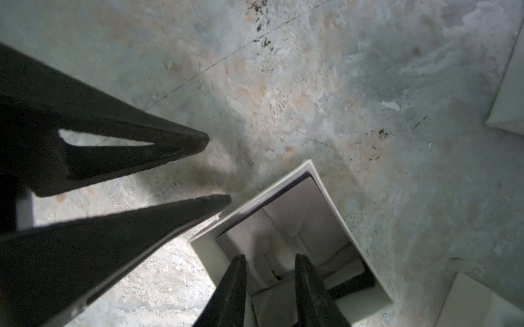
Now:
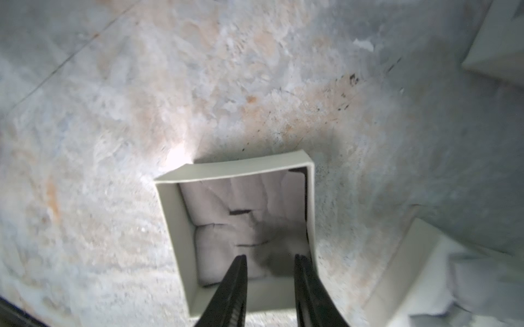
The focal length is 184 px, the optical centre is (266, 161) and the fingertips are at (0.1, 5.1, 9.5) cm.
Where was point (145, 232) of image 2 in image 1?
[179, 271]
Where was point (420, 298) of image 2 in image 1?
out of view
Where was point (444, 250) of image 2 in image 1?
[499, 314]
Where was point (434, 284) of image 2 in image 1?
out of view
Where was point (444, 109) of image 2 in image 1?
[474, 162]
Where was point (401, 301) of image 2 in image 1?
out of view
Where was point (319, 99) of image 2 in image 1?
[351, 150]
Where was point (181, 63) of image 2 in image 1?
[231, 118]
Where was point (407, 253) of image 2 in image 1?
[454, 313]
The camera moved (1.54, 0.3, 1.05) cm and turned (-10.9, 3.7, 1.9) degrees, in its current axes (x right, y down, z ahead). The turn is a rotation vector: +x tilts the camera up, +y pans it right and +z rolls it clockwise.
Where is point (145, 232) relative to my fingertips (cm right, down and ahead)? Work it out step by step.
Match in image 1: (179, 271)
Lens distortion: small
With the camera's turn undone = (179, 271) rotated by (10.9, -3.7, -1.9) degrees = (176, 233)
Shift in x = 176 − 145 = 31 px
Pixels from centre = 176 − 266 = -90 px
Depth = (focal length × move right − pixels from centre × move ahead) / shift = (184 × 1.54 − (-90) × 1.05) / 31 = (283.36 − (-94.5)) / 31 = 377.86 / 31 = 12.2 cm
Right of the camera ≈ -8.0 cm
Down from the camera ≈ 4.4 cm
From the fingertips = (right, down, depth) − fingertips = (-8.0, 4.4, 12.2) − (0.1, 5.1, 9.5) = (-8.1, -0.7, 2.7) cm
Between the fingers? no
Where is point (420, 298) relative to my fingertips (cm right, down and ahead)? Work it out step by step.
Match in image 1: out of view, so can't triangulate
Depth by eye ≈ 10.5 cm
Right of the camera ≈ 8.8 cm
Down from the camera ≈ 7.3 cm
From the fingertips = (right, down, depth) − fingertips = (8.8, 7.3, 10.5) − (0.1, 5.1, 9.5) = (8.7, 2.2, 1.0) cm
Between the fingers? no
